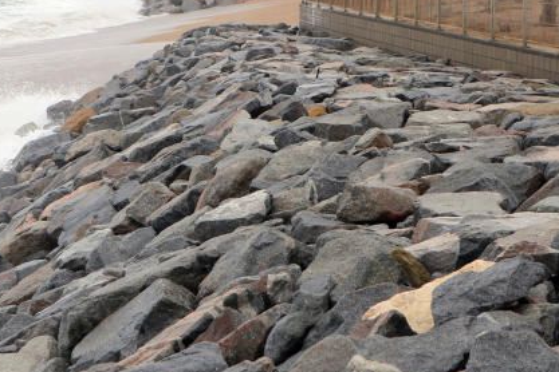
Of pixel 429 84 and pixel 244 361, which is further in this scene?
pixel 429 84

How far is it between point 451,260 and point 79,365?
1.86m

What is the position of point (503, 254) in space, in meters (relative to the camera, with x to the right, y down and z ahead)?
(0.90, 0.28, 5.48)

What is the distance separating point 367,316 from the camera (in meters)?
5.30

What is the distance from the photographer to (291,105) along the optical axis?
11.2m

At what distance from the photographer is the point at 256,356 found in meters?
5.58

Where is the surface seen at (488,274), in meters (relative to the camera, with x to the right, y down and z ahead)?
(0.79, 0.34, 5.15)

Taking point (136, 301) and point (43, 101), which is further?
point (43, 101)

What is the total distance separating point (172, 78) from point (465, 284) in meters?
13.5

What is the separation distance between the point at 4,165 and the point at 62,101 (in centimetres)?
465

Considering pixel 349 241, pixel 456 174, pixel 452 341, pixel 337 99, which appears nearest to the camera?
pixel 452 341

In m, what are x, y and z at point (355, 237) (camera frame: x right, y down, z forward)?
(0.35, 0.23, 6.14)

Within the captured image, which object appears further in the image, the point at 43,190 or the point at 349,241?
the point at 43,190

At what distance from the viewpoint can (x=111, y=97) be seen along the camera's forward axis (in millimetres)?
18014

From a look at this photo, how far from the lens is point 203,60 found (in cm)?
1887

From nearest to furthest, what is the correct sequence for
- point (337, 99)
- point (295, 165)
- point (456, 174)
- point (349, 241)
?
1. point (349, 241)
2. point (456, 174)
3. point (295, 165)
4. point (337, 99)

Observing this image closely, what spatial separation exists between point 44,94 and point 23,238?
12.7 meters

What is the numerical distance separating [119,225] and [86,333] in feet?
7.20

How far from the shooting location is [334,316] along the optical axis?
18.0 feet

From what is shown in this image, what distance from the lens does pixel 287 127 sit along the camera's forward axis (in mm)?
9973

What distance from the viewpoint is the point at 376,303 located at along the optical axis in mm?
5433

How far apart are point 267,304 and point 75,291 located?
184cm

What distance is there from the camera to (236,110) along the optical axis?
12.0 m
